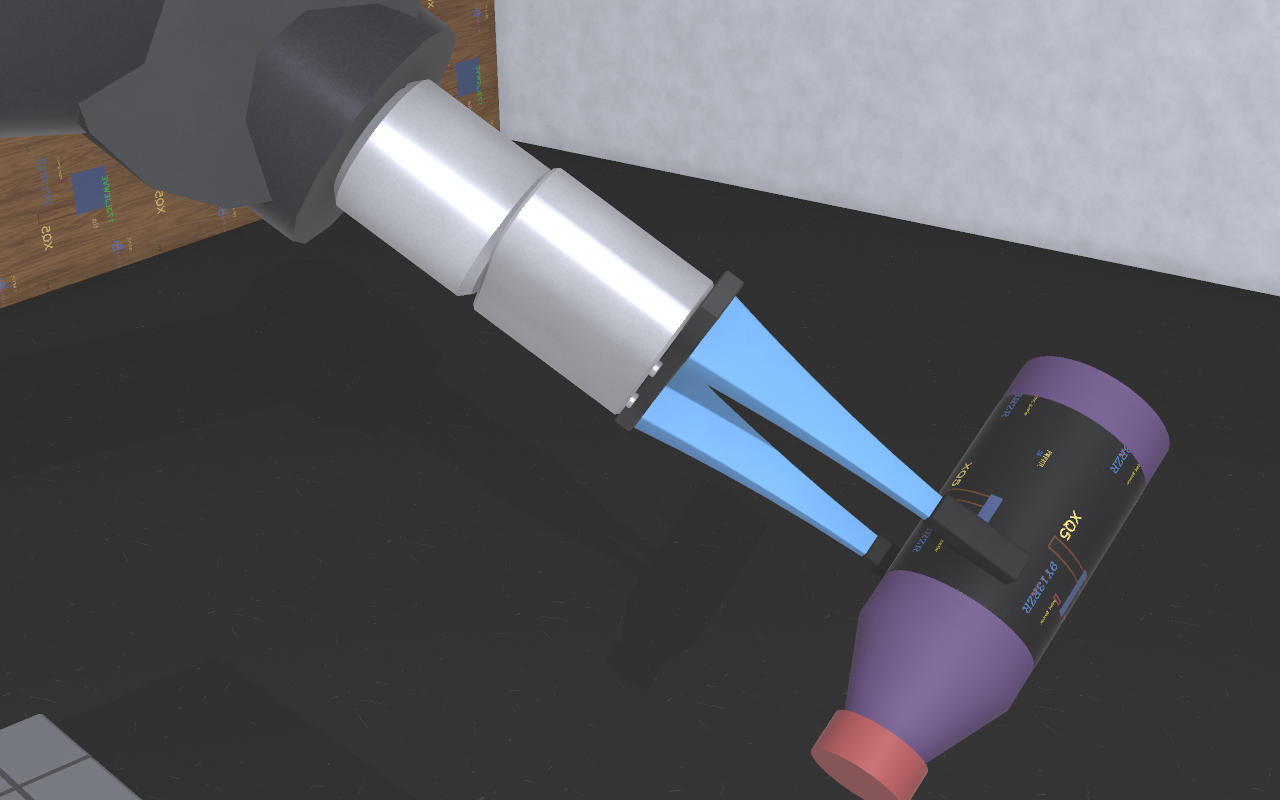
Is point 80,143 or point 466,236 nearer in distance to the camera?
point 466,236

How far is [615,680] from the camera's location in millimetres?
2122

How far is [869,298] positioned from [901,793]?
276.3 centimetres

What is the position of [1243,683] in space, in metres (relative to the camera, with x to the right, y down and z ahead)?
(0.676, 0.318, 2.097)

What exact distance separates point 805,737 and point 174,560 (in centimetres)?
88.1

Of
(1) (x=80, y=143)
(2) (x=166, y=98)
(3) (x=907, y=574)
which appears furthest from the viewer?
(1) (x=80, y=143)

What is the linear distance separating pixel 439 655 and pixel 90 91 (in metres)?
1.742

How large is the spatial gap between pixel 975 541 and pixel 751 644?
5.581ft

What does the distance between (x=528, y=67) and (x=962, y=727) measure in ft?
12.087

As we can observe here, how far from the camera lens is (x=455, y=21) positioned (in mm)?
4006

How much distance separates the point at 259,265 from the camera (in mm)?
3441

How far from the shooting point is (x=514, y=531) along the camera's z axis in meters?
2.460

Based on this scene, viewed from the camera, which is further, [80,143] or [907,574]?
[80,143]

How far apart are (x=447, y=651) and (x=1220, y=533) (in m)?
1.014

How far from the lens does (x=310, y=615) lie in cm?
226.6

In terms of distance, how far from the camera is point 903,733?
0.510 m

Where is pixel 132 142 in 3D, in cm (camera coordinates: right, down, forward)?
(-13.3, -6.8, 49.1)

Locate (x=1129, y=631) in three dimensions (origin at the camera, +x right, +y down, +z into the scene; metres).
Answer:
(0.577, 0.273, 2.204)

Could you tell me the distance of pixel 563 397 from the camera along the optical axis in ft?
9.391

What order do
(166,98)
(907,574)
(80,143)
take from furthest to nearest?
(80,143) > (907,574) > (166,98)

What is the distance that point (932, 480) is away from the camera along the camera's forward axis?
8.467 ft

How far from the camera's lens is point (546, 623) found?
224.1 centimetres
